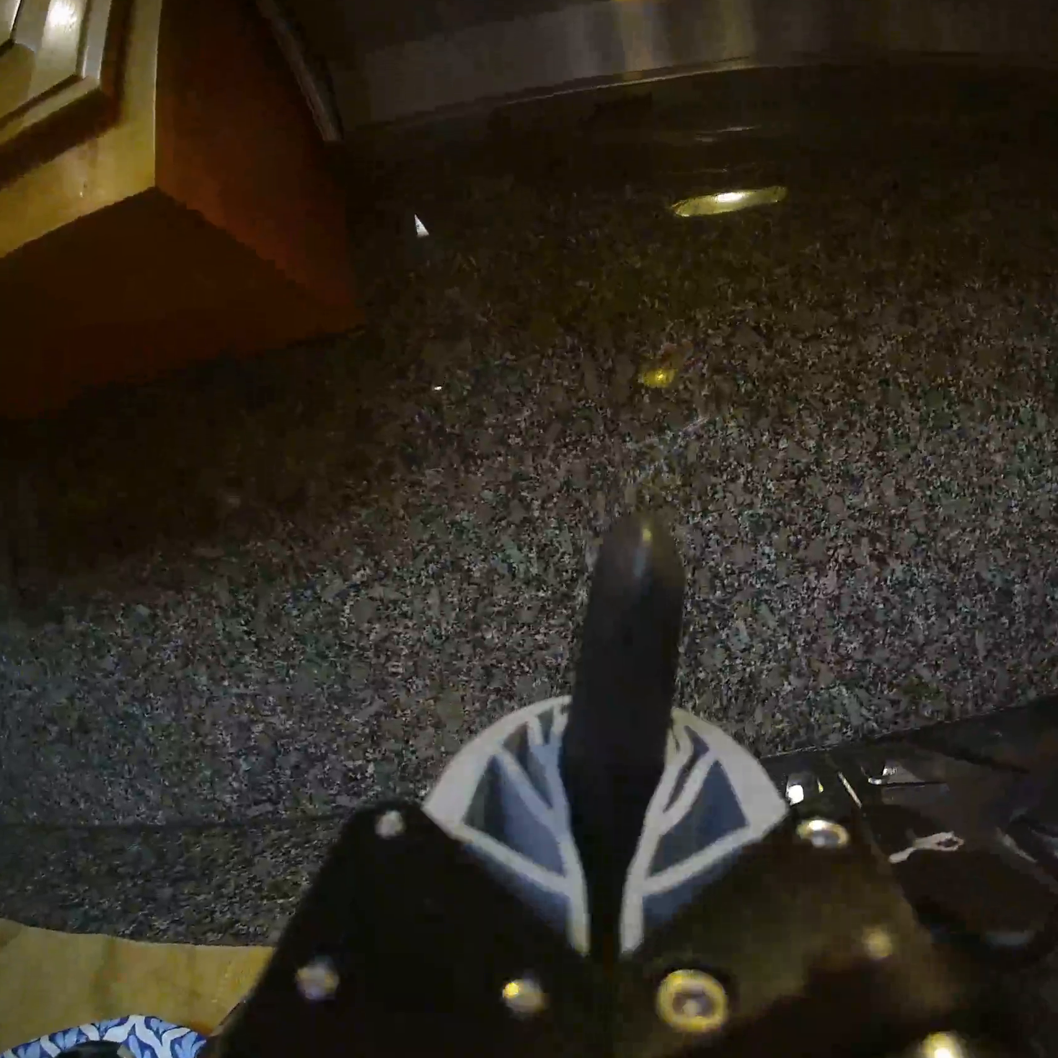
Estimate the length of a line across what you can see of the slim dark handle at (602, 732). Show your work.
Physical size ≈ 1.7 cm
Edges: (567, 727), (665, 742)
Size in pixels = √((665 - 567)² + (742 - 727)²) = 99 px
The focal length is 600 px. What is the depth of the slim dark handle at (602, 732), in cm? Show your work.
Distance = focal length · physical size / size in pixels = 600 · 1.7 / 99 = 10.3 cm
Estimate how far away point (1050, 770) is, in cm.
39.4
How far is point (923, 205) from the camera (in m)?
0.52
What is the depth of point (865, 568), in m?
0.54
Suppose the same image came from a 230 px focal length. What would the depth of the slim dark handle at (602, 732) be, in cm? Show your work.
Distance = focal length · physical size / size in pixels = 230 · 1.7 / 99 = 3.9 cm
